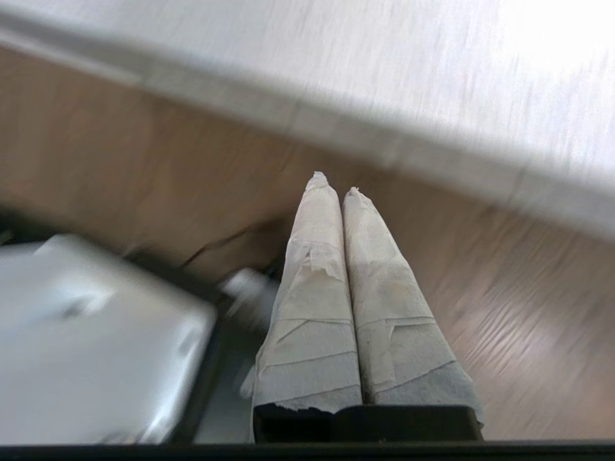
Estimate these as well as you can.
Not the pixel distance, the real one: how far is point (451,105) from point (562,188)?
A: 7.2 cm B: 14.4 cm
A
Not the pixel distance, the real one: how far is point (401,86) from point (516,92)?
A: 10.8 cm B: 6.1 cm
B
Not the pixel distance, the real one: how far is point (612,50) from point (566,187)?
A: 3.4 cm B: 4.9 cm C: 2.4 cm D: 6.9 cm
D
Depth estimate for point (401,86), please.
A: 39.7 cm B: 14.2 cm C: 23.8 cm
C
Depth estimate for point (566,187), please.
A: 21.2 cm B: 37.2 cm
A
